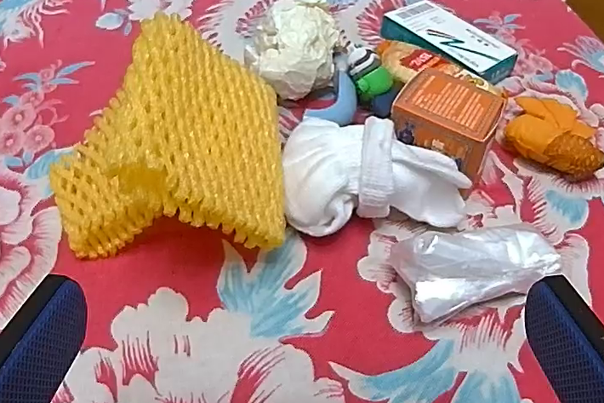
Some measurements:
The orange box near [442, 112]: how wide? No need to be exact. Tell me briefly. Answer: For the orange box near [442, 112], the width is 5 centimetres.
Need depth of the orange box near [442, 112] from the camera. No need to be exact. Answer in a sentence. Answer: Looking through the camera, the orange box near [442, 112] is about 25 centimetres away.
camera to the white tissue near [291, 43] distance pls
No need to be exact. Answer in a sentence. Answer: In this image, the depth of the white tissue near [291, 43] is roughly 30 centimetres.
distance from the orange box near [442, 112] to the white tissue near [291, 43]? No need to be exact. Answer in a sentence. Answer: The 3D distance between the orange box near [442, 112] and the white tissue near [291, 43] comes to 10 centimetres.
